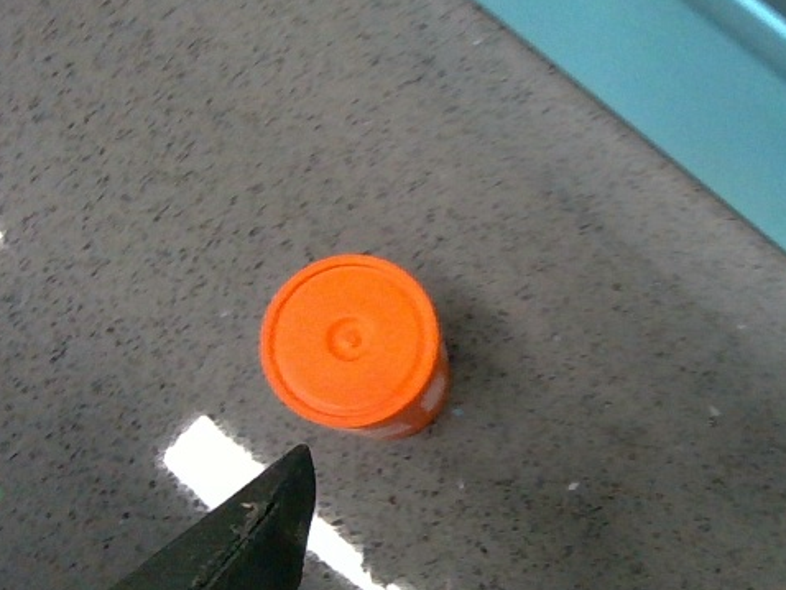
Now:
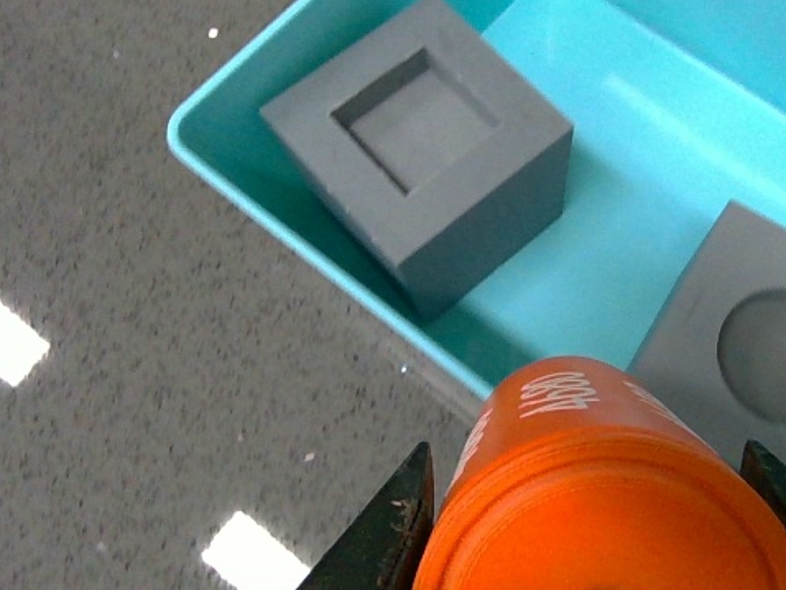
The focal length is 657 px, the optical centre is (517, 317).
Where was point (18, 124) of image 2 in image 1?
out of view
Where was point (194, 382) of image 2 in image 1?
[238, 32]
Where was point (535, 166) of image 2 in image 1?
out of view
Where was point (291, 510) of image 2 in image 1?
[350, 169]
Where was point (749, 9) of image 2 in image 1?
out of view
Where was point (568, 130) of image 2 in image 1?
out of view
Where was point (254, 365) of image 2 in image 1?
[308, 21]
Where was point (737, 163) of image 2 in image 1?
out of view
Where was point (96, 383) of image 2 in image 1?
[121, 25]
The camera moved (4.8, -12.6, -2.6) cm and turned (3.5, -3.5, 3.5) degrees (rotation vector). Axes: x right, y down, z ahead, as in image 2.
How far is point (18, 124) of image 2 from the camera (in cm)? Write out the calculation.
In image 1: out of view, so can't triangulate
Depth by eye ≈ 35.1 cm
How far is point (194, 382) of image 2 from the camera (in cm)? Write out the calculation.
In image 1: (238, 32)
Lens distortion: small
With the camera's turn undone = (238, 32) rotated by (-3.5, 3.5, -3.5) degrees = (275, 100)
Disparity in y = 100 − 382 = -282 px
Pixels from centre = 100 − 317 = -217 px
Depth = (focal length × move down − pixels from centre × move ahead) / disparity = (657 × (-12.6) − (-217) × (-2.6)) / (-282) = (-8278.2 − 564.2) / (-282) = -8842.4 / (-282) = 31.4 cm
